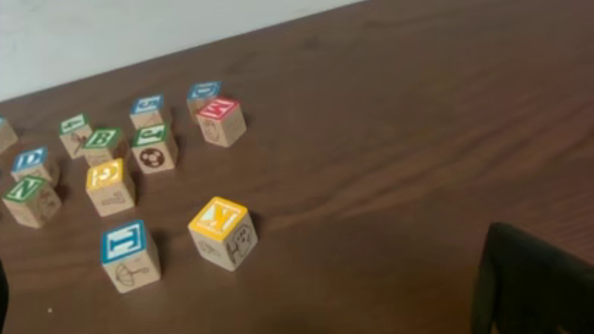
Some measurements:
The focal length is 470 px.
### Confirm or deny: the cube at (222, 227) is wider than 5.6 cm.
Nope

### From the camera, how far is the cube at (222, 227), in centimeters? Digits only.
29.4

